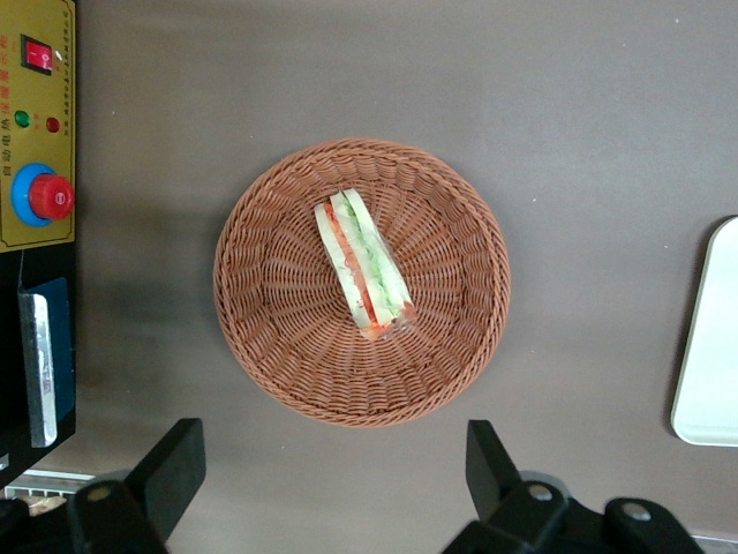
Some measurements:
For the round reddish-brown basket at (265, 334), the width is 29.1 cm.
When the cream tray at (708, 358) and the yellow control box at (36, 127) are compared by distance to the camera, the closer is the yellow control box.
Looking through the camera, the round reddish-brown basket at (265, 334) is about 48.8 cm away.
